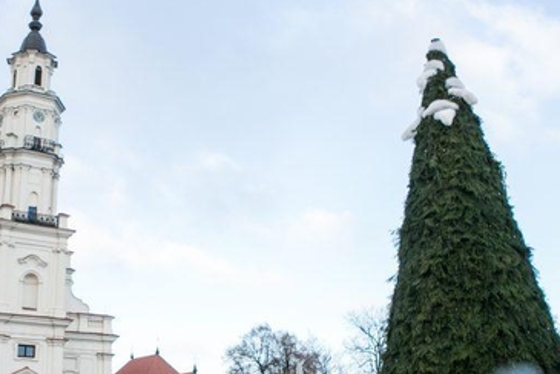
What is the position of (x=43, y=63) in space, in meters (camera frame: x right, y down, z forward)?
(-21.09, -11.06, 58.69)

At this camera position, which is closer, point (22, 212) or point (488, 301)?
point (488, 301)

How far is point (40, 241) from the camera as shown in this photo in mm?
52024

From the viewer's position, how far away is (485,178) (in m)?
12.8

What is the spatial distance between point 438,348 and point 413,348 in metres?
0.50

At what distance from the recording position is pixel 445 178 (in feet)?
41.7

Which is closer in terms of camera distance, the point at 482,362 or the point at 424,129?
the point at 482,362

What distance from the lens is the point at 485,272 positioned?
1162 centimetres

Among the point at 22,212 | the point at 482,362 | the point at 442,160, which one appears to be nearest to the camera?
the point at 482,362

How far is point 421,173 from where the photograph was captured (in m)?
13.4

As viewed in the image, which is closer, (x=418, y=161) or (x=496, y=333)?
(x=496, y=333)

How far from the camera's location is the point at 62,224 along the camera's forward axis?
53.1 metres

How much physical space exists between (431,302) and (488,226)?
1750 mm

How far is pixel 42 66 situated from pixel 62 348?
25018mm

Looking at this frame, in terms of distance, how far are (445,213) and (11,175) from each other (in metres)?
49.1

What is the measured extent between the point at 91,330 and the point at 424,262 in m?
48.8

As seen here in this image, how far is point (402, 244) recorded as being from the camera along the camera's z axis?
43.2 feet

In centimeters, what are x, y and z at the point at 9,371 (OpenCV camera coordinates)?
(-1977, 1356, 4748)

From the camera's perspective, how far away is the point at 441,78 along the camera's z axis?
1426 centimetres

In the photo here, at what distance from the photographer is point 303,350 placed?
6086cm

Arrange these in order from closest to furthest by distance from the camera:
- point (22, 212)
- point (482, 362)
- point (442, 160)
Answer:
point (482, 362) → point (442, 160) → point (22, 212)

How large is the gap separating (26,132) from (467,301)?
51.3m

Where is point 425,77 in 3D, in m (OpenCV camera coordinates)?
(2.98, -2.27, 14.46)
